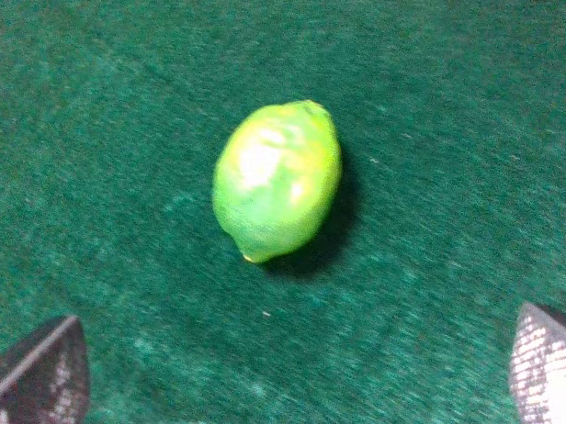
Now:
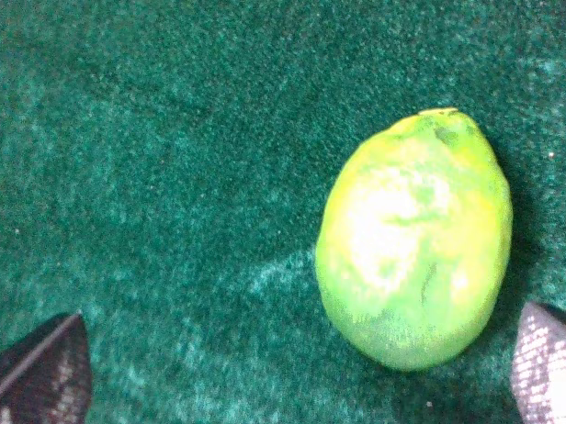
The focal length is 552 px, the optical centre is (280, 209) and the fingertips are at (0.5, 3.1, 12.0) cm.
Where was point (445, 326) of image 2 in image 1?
[284, 216]
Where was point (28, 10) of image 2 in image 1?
out of view
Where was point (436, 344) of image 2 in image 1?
[278, 228]
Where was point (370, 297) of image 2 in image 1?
[244, 186]
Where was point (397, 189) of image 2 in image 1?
[275, 129]
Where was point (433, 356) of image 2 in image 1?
[274, 237]
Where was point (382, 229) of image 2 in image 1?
[261, 148]
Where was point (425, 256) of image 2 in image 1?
[281, 167]
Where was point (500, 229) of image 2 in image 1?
[327, 168]
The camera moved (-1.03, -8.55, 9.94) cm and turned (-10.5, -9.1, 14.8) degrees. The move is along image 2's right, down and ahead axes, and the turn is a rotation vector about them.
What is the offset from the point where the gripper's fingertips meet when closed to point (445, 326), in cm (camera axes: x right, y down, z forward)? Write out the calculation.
Match in image 1: (284, 216)
Lens distortion: small
Without the rotation = (284, 216) rotated by (10.5, 9.1, -14.8) degrees = (361, 101)
Parallax in y = 101 - 326 = -225 px
Pixels from centre = 101 - 209 = -108 px
Depth = (focal length * move down - pixels from centre * move ahead) / parallax = (552 * (-8.55) - (-108) * 9.94) / (-225) = (-4719.6 - (-1073.52)) / (-225) = -3646.08 / (-225) = 16.2 cm
Right of the camera = (x - centre x) * depth / focal length = (445 - 280) * 16.2 / 552 = 4.8 cm
Down from the camera = (y - centre y) * depth / focal length = (326 - 209) * 16.2 / 552 = 3.4 cm
Offset = (right, down, depth) - fingertips = (4.8, 3.4, 16.2) - (0.5, 3.1, 12.0) = (4.3, 0.3, 4.2) cm
Would closing now pinch that exact spot? no
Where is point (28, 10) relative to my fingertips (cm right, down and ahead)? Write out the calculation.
Match in image 1: out of view, so can't triangulate
Depth by eye: about 24.6 cm
Right of the camera: about -11.0 cm
Down from the camera: about -8.7 cm
Offset = (right, down, depth) - fingertips = (-11.0, -8.7, 24.6) - (0.5, 3.1, 12.0) = (-11.5, -11.8, 12.6) cm
Would closing now pinch that exact spot? no
